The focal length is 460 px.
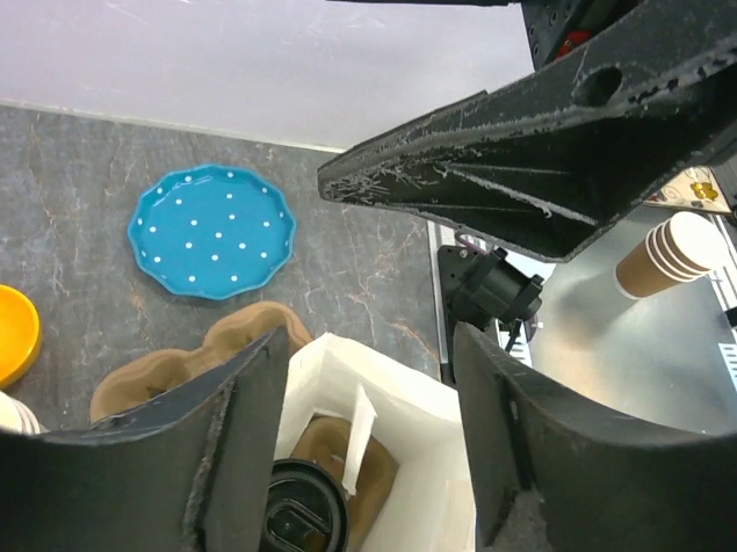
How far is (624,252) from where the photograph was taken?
0.74m

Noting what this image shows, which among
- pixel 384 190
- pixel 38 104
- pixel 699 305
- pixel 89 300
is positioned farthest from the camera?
pixel 699 305

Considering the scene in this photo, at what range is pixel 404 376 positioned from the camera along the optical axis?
0.941ft

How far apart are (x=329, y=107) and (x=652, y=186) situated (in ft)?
2.06

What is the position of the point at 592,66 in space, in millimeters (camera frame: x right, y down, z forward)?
(45, -42, 89)

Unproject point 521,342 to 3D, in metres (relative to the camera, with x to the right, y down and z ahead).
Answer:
(0.209, 0.091, 0.617)

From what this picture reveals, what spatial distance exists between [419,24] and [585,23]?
48.0cm

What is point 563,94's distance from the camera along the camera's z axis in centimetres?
9.3

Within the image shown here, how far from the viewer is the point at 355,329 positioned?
57.3 centimetres

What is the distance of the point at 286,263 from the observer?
1.947 ft

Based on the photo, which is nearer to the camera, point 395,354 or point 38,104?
point 395,354

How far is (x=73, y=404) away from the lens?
1.527ft

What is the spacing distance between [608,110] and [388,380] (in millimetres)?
234

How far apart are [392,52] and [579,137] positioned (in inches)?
21.91

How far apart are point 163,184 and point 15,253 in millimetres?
179

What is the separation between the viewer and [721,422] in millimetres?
630

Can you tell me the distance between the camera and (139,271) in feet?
1.79

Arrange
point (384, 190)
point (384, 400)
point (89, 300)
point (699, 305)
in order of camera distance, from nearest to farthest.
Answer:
point (384, 190) → point (384, 400) → point (89, 300) → point (699, 305)

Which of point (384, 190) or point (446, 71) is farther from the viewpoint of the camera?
point (446, 71)

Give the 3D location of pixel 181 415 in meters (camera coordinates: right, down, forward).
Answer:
(-0.032, 0.024, 0.078)

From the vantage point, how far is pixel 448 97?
0.67 meters

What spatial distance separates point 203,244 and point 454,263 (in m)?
0.33
